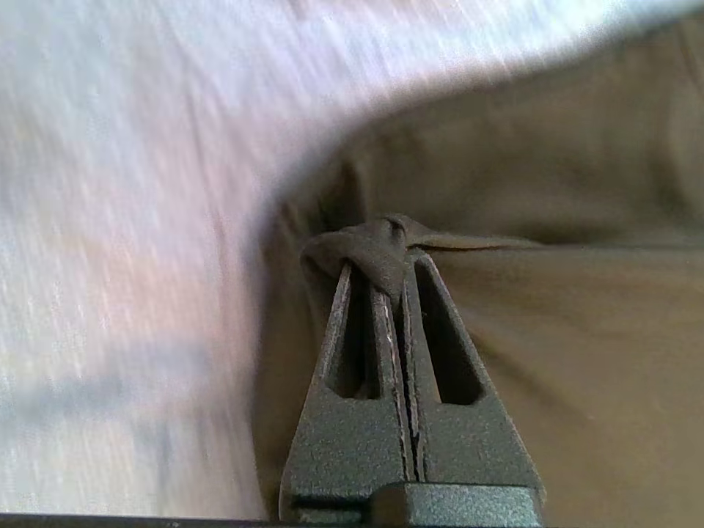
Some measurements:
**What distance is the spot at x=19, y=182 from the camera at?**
The depth is 121 millimetres.

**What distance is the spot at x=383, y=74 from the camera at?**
The depth is 152 millimetres.

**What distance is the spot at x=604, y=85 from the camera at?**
The depth is 175 millimetres.

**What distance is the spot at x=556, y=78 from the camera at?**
The depth is 171 millimetres.

